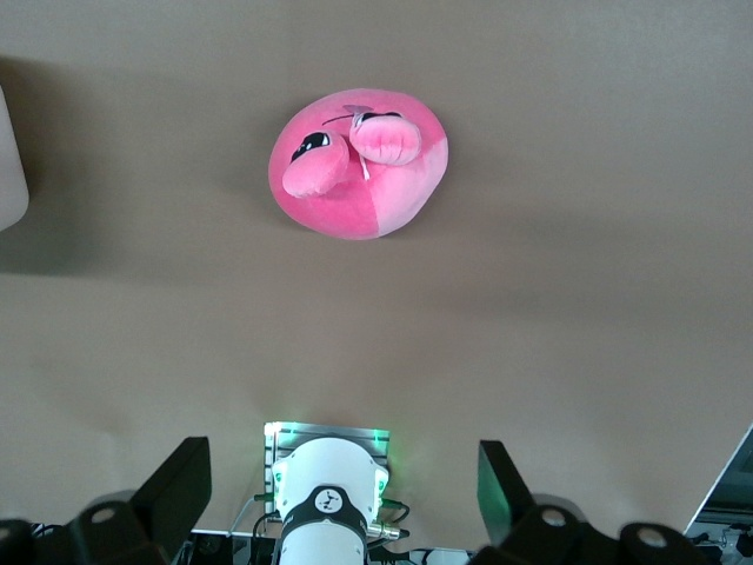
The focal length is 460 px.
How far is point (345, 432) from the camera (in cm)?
71.0
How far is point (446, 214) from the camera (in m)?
0.565
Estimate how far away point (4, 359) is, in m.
0.642
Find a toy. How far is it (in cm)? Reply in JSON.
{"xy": [359, 159], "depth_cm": 37.8}
